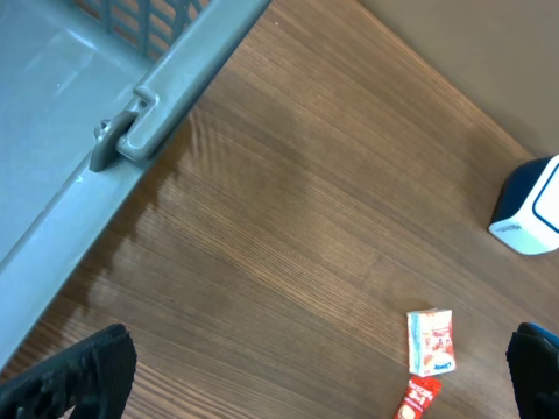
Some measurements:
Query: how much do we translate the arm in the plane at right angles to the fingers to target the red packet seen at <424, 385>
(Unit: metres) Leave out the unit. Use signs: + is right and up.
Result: (+0.120, -0.314)
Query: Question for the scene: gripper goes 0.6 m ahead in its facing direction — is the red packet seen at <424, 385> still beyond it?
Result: No
